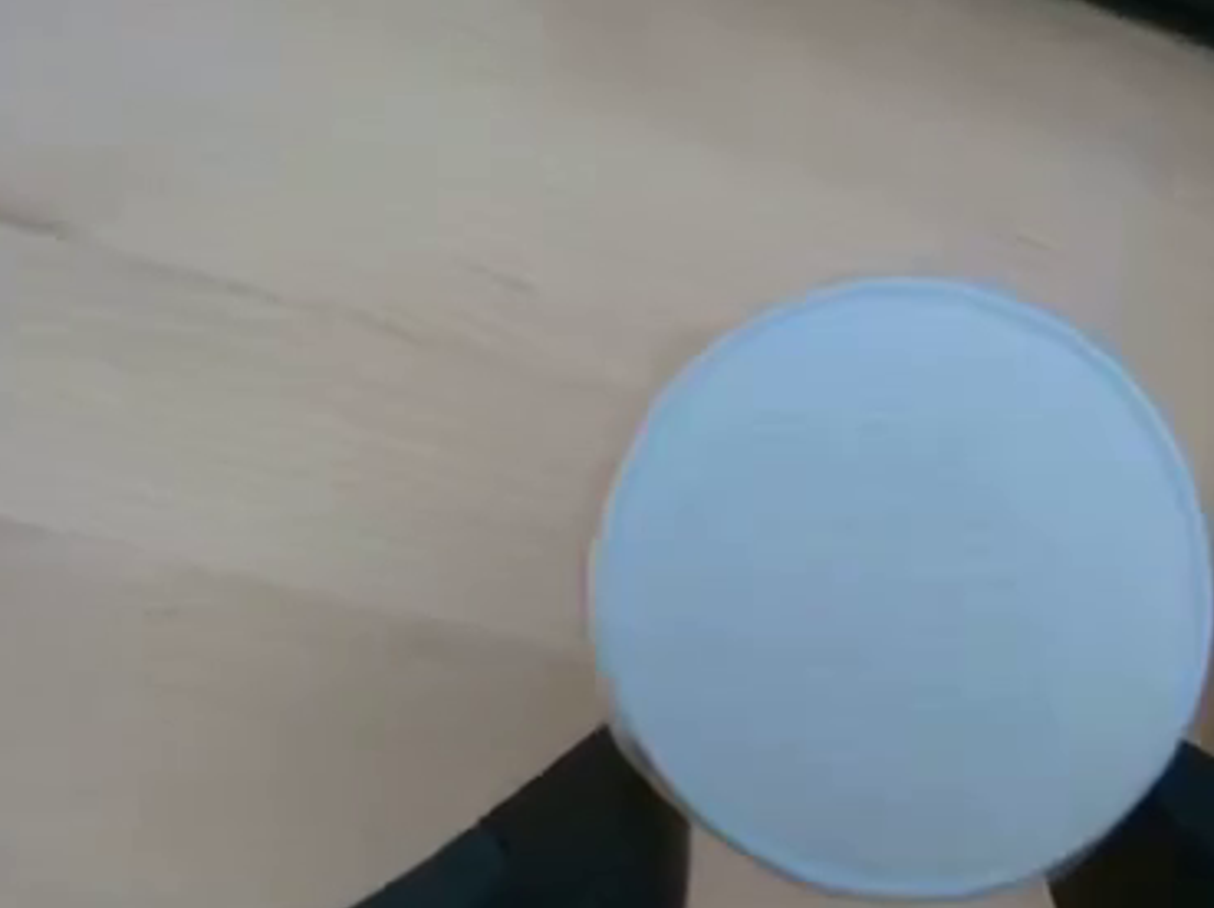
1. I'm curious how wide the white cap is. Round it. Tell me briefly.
Close to 4 centimetres.
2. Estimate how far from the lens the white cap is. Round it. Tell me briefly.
Its depth is about 8 centimetres.
